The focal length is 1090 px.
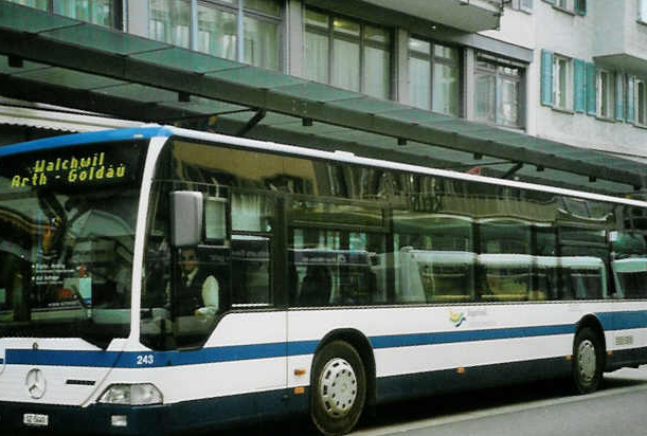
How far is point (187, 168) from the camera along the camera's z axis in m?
9.15

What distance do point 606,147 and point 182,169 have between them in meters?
25.8

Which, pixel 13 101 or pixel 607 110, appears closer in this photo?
pixel 13 101

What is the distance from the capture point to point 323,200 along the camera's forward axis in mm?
10696

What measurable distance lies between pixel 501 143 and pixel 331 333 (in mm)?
9397

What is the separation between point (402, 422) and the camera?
12.0 m

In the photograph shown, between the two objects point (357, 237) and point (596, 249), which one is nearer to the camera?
point (357, 237)

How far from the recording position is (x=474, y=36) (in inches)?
1084

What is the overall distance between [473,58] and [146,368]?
2042 centimetres

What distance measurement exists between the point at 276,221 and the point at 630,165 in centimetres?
1428

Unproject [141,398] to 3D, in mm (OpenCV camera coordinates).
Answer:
(-1443, 1431, 8572)

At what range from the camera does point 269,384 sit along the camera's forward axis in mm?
9733

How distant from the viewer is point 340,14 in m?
23.4

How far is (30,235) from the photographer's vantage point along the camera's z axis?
30.5 ft

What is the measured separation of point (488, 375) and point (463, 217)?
6.33ft

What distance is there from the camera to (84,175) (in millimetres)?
9123

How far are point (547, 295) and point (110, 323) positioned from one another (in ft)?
23.9

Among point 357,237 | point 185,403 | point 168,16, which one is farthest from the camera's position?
point 168,16

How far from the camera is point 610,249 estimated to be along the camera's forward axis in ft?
52.1

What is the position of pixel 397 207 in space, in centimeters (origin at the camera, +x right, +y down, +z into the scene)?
(80, -11, 1169)

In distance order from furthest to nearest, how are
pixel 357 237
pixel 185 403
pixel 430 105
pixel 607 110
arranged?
pixel 607 110, pixel 430 105, pixel 357 237, pixel 185 403

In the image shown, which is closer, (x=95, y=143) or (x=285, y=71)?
(x=95, y=143)

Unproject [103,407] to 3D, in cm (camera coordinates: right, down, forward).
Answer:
(-176, 152, 865)
